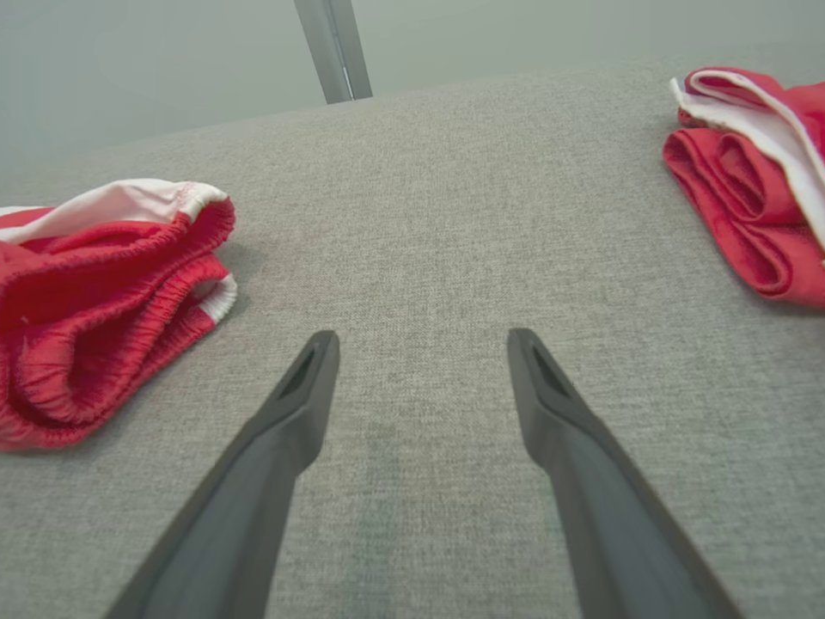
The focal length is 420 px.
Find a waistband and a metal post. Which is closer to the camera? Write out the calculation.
Waistband: at (72, 344), depth ≈ 13.1 cm
Metal post: at (335, 46), depth ≈ 56.5 cm
Comparison: 13.1 < 56.5
Closer: waistband
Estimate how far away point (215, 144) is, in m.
0.307
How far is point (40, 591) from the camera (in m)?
0.117
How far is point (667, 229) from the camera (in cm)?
16.3
